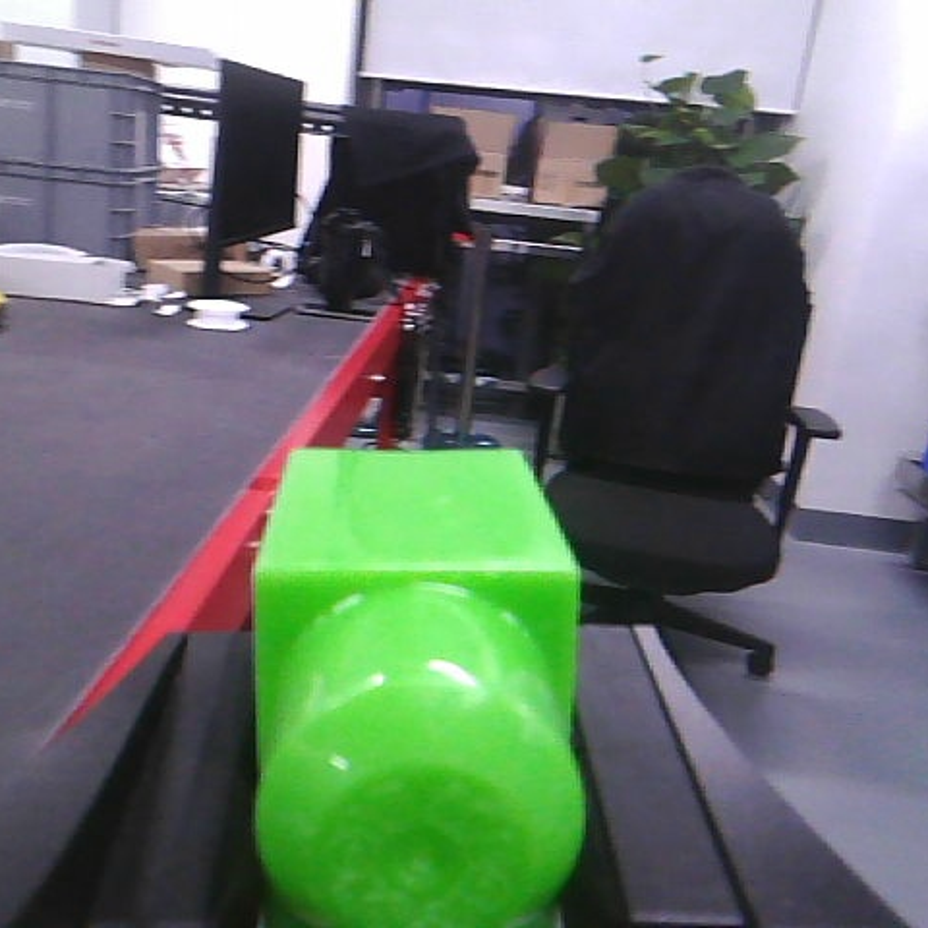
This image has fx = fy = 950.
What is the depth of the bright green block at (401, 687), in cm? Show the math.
Actual span ≈ 2.9 cm
Endpoints: (258, 689), (573, 686)
Span in the image = √((573 - 258)² + (689 - 686)²) = 315 px
Distance from the camera = focal length × actual span / span in the image = 950 × 2.9 / 315 = 8.7 cm
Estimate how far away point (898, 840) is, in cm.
199.6
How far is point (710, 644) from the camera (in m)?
2.724
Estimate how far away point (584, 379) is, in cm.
260.1
